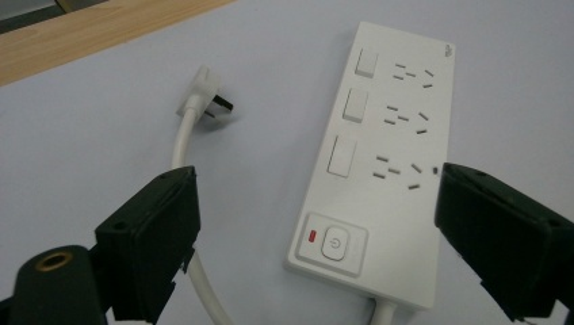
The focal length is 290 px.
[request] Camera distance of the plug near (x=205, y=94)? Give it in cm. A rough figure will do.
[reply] 20 cm.
